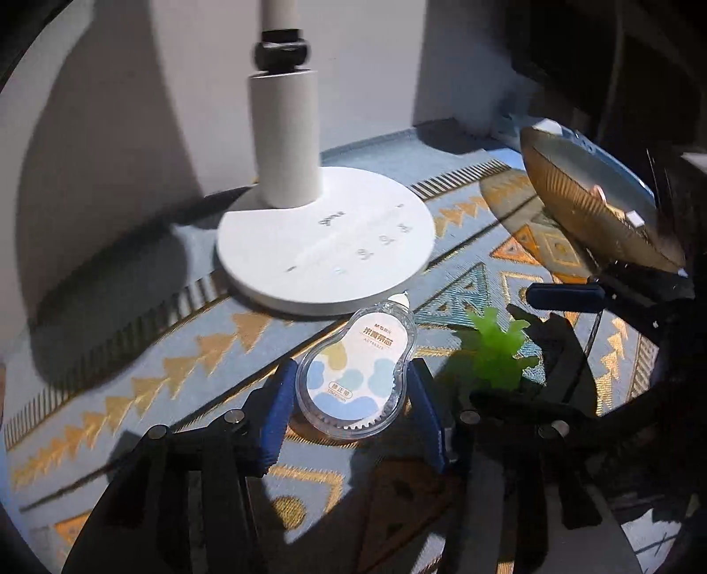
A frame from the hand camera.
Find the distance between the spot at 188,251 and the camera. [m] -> 0.184
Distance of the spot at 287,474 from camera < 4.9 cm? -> No
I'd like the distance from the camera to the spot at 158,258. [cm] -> 17.8
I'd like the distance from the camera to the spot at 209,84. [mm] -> 143
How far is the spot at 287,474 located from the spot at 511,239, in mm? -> 239
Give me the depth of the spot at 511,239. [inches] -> 8.1
